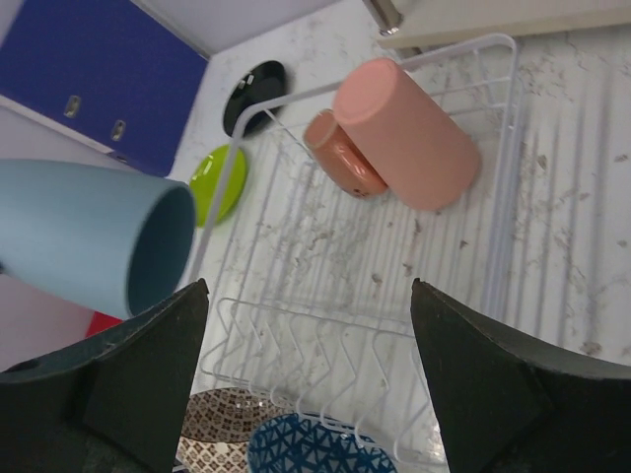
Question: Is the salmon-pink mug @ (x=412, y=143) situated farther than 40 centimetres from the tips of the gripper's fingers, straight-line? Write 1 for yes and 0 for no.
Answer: 0

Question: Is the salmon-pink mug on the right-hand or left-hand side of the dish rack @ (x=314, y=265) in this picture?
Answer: right

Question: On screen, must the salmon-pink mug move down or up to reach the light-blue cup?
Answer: down

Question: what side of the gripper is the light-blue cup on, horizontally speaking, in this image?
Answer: left

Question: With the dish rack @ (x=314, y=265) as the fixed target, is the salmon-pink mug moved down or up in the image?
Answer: down

